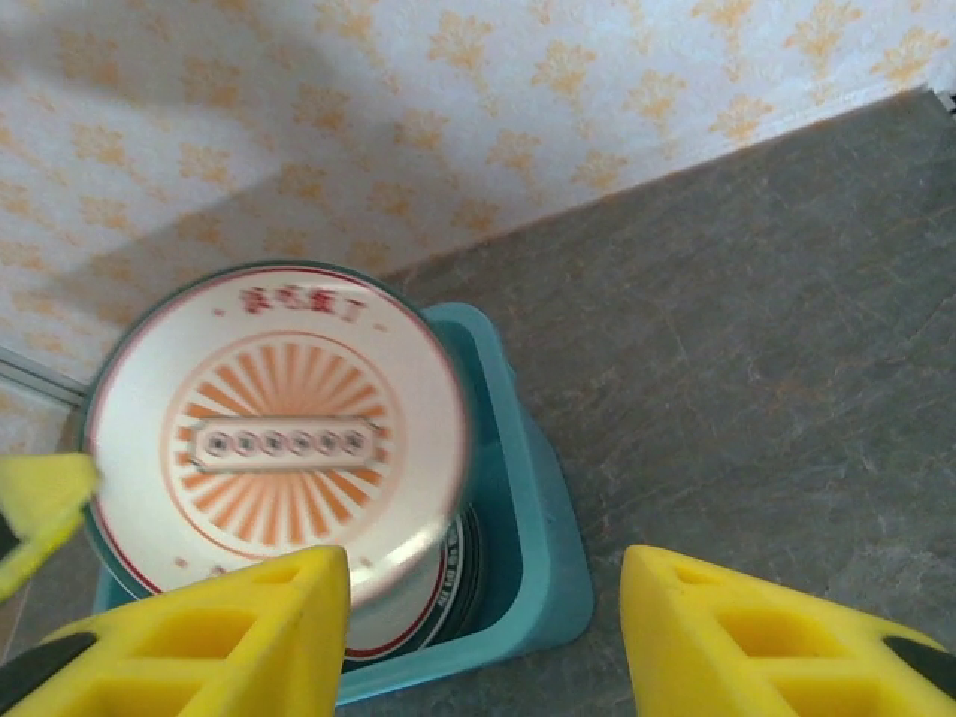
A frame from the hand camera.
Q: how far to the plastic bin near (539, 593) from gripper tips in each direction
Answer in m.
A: right by 0.03 meters, down by 0.16 meters and forward by 0.14 meters
